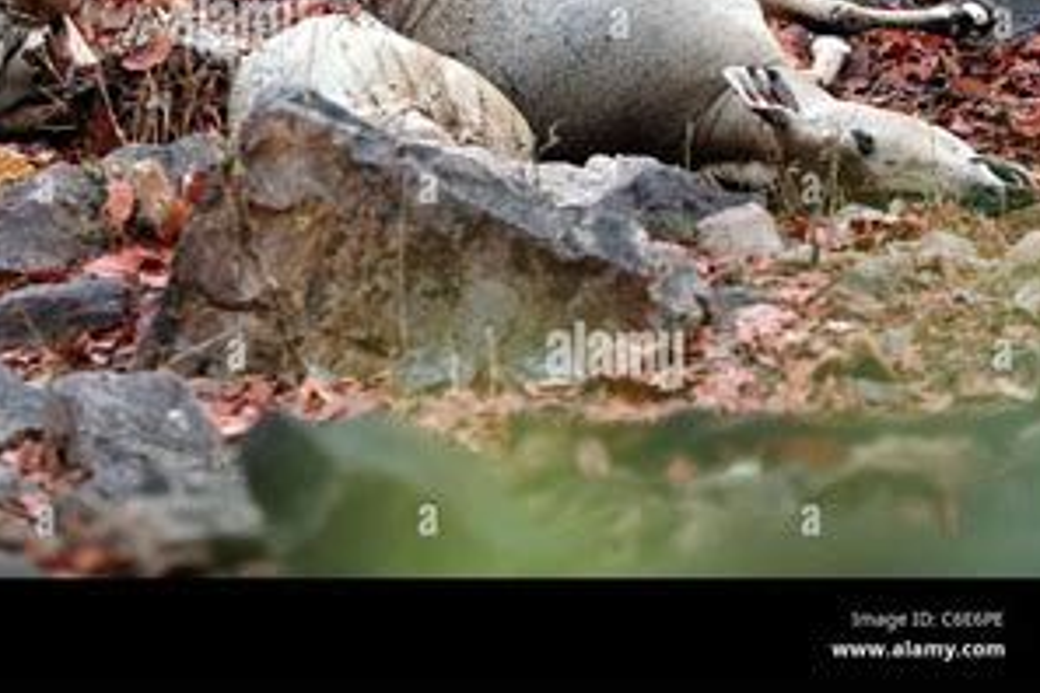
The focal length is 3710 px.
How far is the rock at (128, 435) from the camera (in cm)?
723.0
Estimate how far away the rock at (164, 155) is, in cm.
1003.9
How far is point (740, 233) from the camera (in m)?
8.73
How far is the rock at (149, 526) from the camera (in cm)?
445.3
